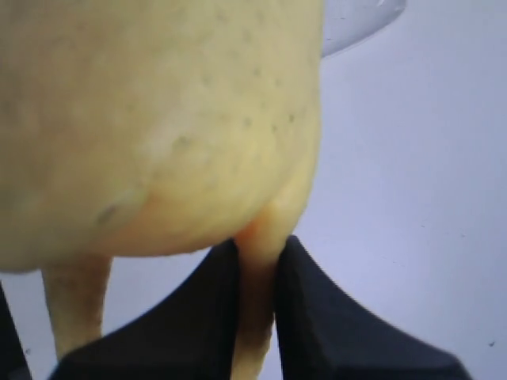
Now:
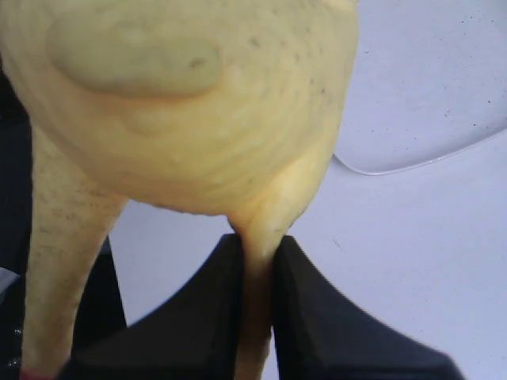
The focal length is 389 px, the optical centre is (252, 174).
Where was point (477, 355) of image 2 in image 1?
[317, 236]
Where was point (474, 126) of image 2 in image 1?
[337, 38]
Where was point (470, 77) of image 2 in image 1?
out of view
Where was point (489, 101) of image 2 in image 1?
[352, 15]
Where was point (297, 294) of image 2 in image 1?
on the gripper
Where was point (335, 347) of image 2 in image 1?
on the gripper
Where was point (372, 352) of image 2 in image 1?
on the gripper
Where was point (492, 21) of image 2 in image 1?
out of view
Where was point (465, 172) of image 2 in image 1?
[324, 80]
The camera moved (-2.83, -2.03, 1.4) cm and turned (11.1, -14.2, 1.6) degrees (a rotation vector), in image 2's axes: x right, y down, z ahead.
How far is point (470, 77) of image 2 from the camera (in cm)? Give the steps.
Match in image 1: out of view, so can't triangulate
Depth by eye ≈ 39.3 cm
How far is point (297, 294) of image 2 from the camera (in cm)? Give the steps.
Match in image 1: it moves with the camera, so can't triangulate
Depth by eye ≈ 8.1 cm
